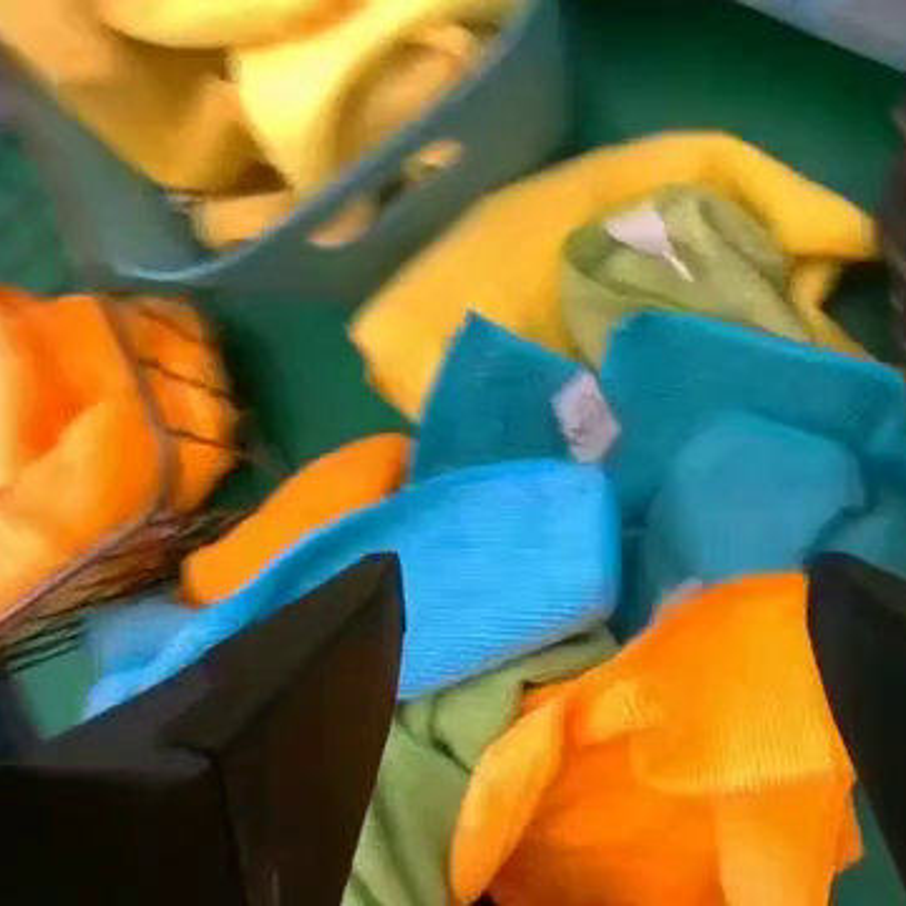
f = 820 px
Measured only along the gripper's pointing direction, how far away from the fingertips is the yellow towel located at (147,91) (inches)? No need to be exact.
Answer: Approximately 10 inches.
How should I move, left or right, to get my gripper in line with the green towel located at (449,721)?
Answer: Looks like left.
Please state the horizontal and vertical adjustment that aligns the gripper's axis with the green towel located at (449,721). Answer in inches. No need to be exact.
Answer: You'd move 2 inches left and 5 inches down.
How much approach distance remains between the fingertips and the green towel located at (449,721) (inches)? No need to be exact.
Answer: The green towel located at (449,721): 5 inches.
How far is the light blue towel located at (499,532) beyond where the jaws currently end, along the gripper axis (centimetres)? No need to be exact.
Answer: The light blue towel located at (499,532): 14 centimetres.
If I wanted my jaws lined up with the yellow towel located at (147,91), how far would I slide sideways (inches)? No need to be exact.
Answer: It's 6 inches left.
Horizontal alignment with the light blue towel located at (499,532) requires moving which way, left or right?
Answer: Left, as far as I can tell.
